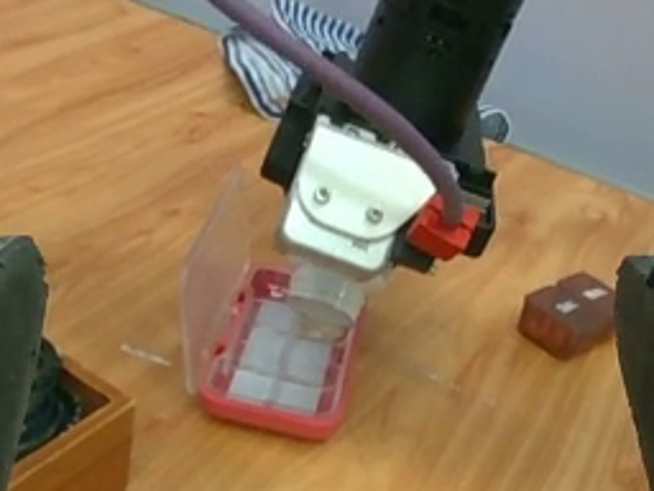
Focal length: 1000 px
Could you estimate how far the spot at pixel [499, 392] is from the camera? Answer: about 0.511 meters
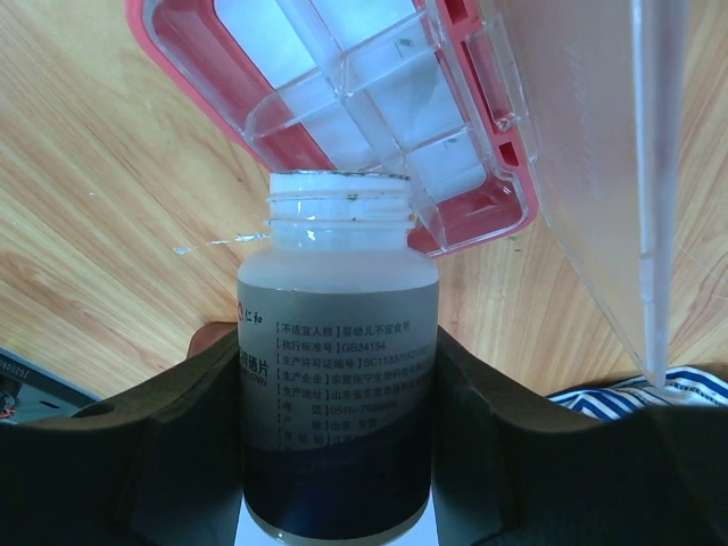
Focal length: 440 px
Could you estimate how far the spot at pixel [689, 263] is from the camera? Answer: about 0.194 meters
